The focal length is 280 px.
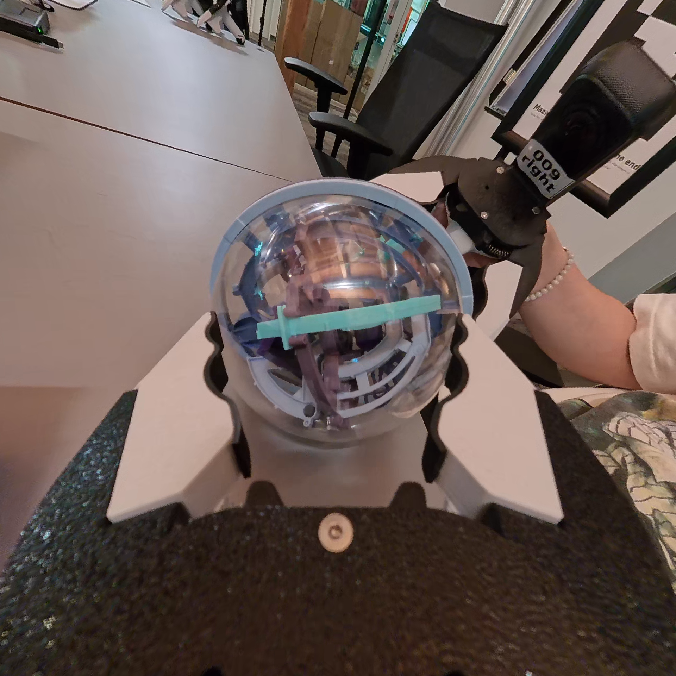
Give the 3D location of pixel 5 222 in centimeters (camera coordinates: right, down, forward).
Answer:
(-29.0, -10.1, 24.7)

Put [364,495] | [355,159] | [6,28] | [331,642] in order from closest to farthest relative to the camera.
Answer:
1. [331,642]
2. [364,495]
3. [6,28]
4. [355,159]

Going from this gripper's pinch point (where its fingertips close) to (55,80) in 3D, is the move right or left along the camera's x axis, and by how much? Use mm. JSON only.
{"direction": "left", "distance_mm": 425}

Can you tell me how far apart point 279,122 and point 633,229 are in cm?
241.3

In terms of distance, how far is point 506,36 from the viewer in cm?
262.1

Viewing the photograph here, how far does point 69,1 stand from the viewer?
2.167ft

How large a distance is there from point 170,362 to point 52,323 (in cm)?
19.4

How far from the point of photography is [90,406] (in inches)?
7.37

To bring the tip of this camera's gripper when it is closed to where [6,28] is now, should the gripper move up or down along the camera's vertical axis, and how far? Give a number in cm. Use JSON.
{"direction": "up", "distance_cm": 49.1}

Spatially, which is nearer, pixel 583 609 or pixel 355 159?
pixel 583 609

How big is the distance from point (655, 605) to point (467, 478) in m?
0.03

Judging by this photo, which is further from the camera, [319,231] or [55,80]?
[55,80]

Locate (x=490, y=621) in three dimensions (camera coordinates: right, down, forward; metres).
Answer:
(0.022, 0.041, 0.041)

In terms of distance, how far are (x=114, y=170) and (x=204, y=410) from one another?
0.42m

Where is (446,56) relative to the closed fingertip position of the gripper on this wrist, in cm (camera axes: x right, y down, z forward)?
(32.0, -81.9, 68.7)

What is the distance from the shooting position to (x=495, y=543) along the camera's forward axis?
49 mm

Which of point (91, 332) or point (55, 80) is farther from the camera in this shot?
point (55, 80)

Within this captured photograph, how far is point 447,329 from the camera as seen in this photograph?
144mm

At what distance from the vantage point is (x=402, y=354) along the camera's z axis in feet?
0.45

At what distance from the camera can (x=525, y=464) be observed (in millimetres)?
65

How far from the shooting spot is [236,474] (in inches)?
2.83

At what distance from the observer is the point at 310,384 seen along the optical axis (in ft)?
0.43

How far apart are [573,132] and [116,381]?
12.98 inches

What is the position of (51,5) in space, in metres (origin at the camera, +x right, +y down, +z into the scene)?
(-0.620, -0.720, 0.614)

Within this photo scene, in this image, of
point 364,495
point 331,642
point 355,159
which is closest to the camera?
point 331,642

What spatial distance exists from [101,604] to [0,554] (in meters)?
0.17

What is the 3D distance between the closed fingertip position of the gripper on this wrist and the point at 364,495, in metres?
0.15
